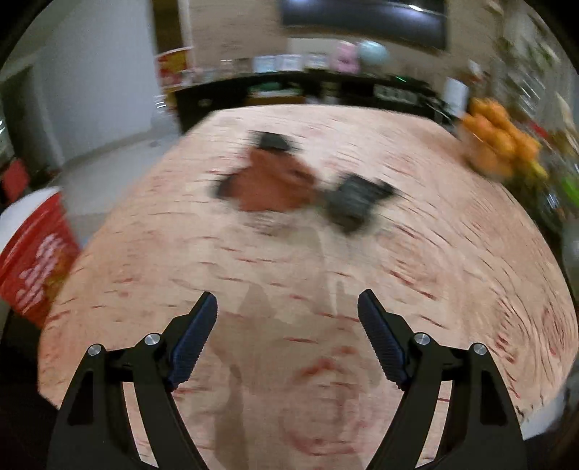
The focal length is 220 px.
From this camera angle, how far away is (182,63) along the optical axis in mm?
1248

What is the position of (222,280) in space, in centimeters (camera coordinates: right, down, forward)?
(-5.1, 3.2, 16.8)

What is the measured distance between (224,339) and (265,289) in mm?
48

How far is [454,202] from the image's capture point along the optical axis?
0.742 feet

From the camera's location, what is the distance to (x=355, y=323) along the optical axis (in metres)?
0.139

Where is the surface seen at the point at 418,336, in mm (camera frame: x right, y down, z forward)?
(51, 38, 70)

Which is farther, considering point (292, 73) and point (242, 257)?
point (292, 73)

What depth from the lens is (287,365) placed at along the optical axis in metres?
0.122

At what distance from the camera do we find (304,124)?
416 millimetres

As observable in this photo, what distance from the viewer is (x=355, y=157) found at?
0.996 ft

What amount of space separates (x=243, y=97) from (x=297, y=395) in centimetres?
146.6

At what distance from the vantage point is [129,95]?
1.434 m

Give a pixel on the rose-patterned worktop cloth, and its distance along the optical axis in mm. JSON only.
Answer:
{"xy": [452, 282], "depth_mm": 151}

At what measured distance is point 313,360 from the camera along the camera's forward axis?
0.123 m

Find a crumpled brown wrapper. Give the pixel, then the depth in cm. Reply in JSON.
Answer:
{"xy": [271, 184], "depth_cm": 19.7}

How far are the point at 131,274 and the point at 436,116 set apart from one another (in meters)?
1.547

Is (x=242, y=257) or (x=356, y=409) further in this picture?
(x=242, y=257)

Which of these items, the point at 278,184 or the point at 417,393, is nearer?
the point at 417,393

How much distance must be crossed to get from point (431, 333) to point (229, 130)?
47.0 cm
